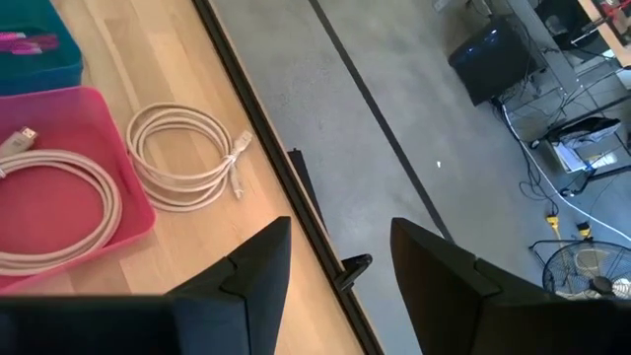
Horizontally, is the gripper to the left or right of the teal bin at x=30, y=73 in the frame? Right.
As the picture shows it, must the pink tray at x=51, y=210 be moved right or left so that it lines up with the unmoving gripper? Right.
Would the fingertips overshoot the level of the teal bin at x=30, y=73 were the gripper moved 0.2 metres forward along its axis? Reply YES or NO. NO.
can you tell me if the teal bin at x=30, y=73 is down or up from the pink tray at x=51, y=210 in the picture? Up.
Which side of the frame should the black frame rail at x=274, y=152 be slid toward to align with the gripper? Right.
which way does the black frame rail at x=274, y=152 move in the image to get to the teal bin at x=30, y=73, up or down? Up.
